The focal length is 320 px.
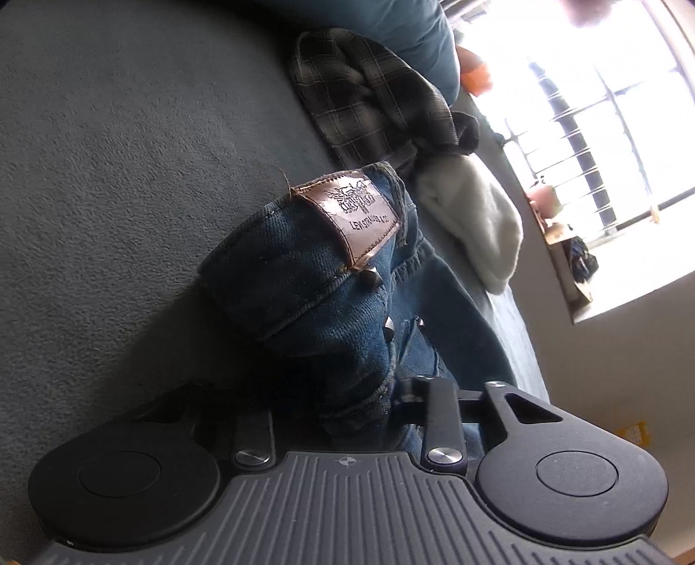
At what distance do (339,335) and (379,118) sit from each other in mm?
271

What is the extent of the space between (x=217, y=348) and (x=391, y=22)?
1.194 ft

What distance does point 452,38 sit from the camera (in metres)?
0.39

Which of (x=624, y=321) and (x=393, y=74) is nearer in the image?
(x=393, y=74)

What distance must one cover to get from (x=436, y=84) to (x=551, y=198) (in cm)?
138.2

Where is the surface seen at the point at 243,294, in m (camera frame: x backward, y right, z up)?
(-0.085, -0.029, -0.003)

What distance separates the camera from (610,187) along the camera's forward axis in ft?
4.80

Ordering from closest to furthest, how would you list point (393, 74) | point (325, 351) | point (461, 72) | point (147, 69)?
point (325, 351) < point (147, 69) < point (393, 74) < point (461, 72)

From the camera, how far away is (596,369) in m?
1.23

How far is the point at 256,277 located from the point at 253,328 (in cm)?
1.5

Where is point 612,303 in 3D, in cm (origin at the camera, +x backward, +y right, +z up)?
(-115.2, 124.5, -9.2)

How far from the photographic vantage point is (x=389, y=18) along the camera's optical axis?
0.859ft

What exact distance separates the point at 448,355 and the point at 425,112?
232 millimetres

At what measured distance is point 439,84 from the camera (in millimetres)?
432

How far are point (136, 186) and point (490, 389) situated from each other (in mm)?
148

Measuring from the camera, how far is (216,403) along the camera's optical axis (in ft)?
0.27

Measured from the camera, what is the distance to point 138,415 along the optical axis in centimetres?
7.4

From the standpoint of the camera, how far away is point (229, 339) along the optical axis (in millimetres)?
118

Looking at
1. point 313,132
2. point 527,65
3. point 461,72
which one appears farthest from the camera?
point 527,65

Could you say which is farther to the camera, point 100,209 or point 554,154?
point 554,154

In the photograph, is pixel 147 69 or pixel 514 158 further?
pixel 514 158

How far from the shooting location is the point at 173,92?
13.0 centimetres

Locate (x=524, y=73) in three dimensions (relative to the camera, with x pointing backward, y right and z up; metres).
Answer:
(-1.433, 1.061, 1.278)
